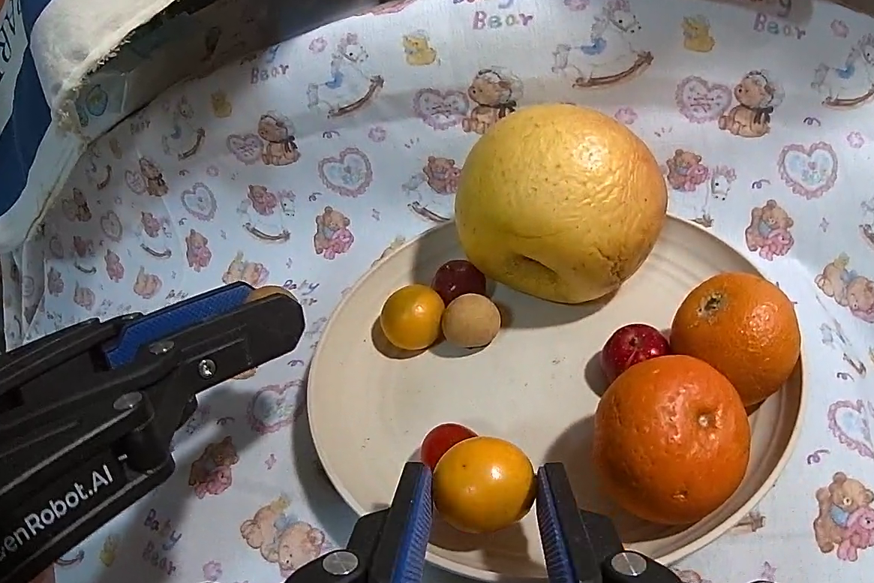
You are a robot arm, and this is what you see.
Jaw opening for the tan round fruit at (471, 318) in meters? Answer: 0.024
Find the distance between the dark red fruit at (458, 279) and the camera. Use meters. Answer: 0.212
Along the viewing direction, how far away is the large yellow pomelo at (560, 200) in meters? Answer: 0.156
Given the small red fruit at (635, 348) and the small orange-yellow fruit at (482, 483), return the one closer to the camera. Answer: small orange-yellow fruit
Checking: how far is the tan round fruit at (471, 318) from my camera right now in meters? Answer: 0.188
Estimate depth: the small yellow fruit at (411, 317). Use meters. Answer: 0.195
